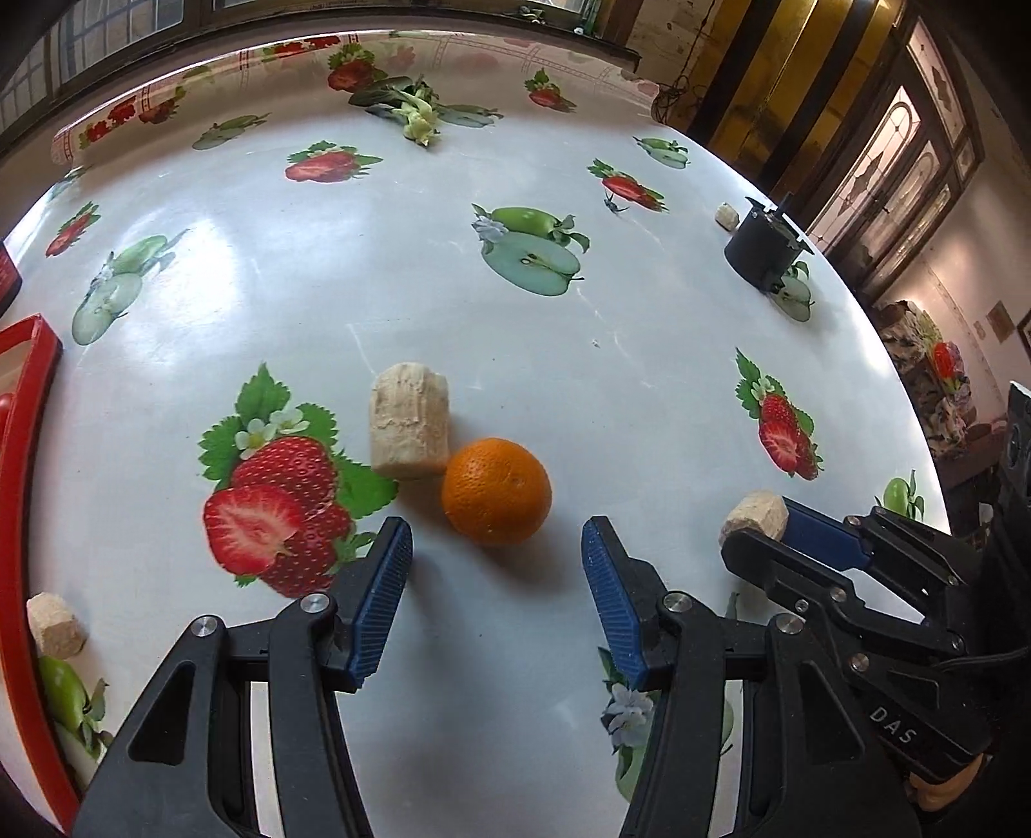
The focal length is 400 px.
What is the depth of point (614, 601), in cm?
8.5
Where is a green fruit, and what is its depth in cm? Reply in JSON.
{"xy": [531, 263], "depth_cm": 21.2}
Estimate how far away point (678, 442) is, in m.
0.17
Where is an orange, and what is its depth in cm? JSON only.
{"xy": [495, 496], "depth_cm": 11.3}
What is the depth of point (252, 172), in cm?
21.8
